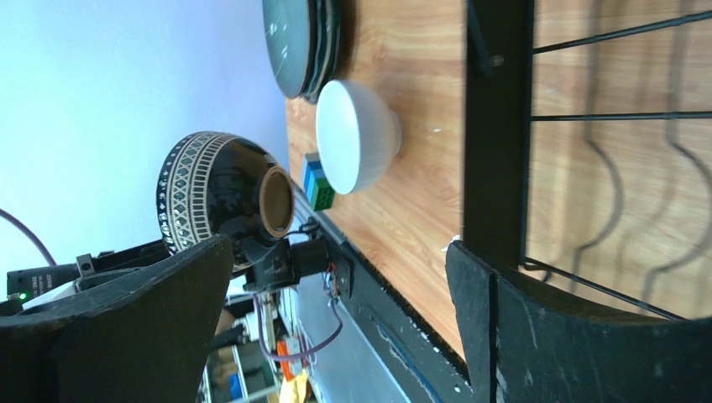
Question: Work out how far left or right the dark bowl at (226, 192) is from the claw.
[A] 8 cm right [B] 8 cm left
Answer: B

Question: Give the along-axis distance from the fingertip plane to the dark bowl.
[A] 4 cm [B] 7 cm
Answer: B

